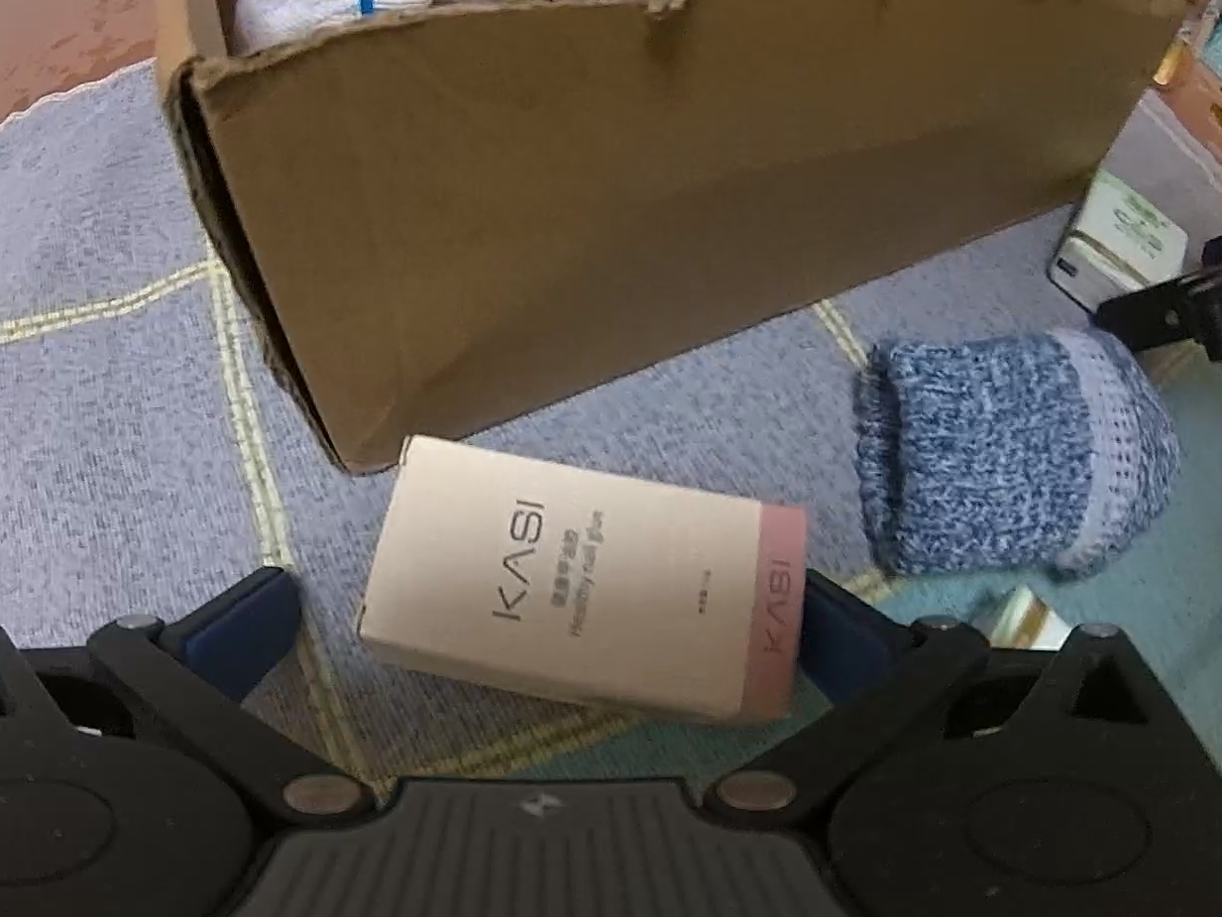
Q1. camera to the rolled blue-and-white knitted sock @ [1010, 452] distance pls
[inches] Round it.
A1. 5 in

Q2. how far away is the open brown cardboard box @ [645, 179] from the pale cream-and-pink KASI carton @ [590, 592]
[inches] Round it.
A2. 3 in

Q3. Estimate the distance between the camera and the open brown cardboard box @ [645, 179]. [inches] Round it.
A3. 5 in

Q4. Across, is the pale cream-and-pink KASI carton @ [590, 592] bigger than 4 in? Return a boolean.
A4. False

